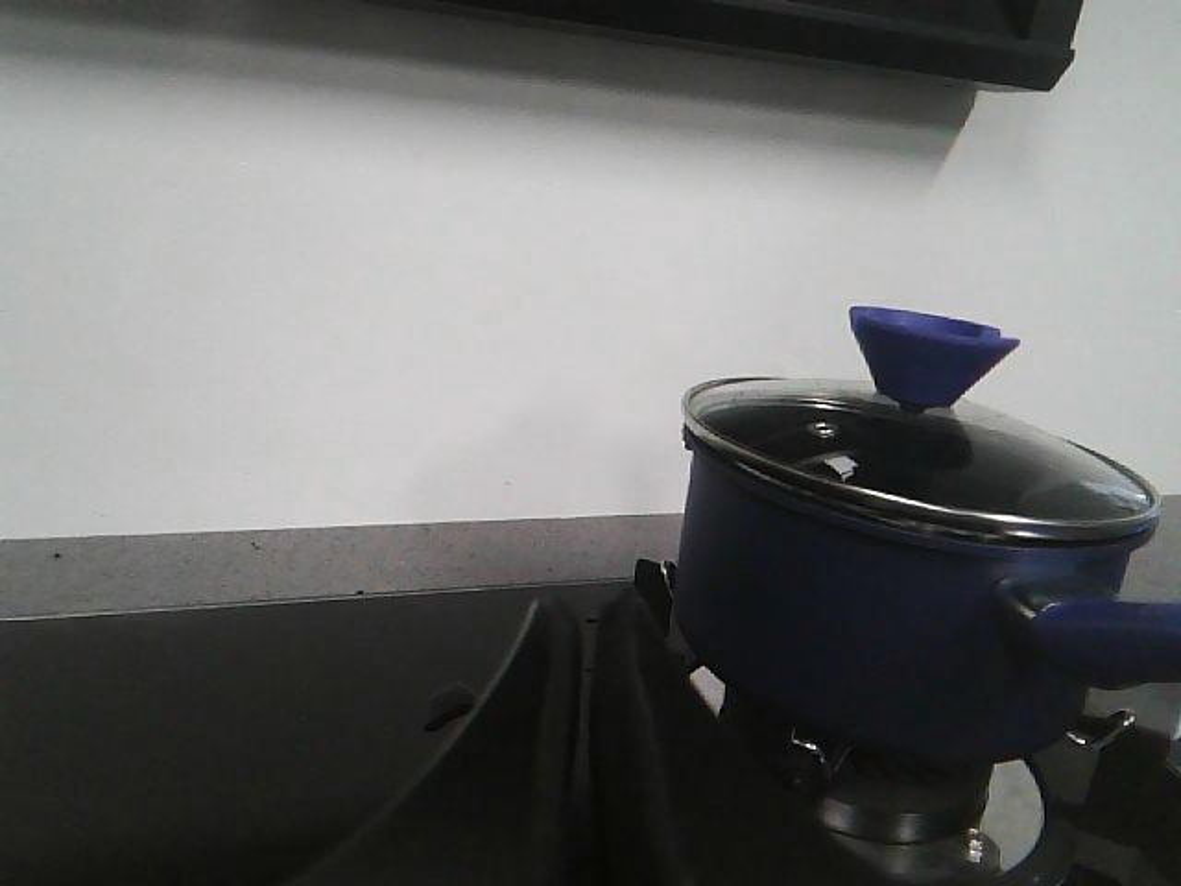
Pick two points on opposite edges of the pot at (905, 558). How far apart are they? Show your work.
Physical size ≈ 15.9 cm
Edge pixels: (921, 757), (942, 319)
Size in pixels = sqrt((942 - 921)^2 + (757 - 319)^2) = 439 px
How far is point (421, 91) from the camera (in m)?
0.50
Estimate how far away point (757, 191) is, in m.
0.58
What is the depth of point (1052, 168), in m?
0.65
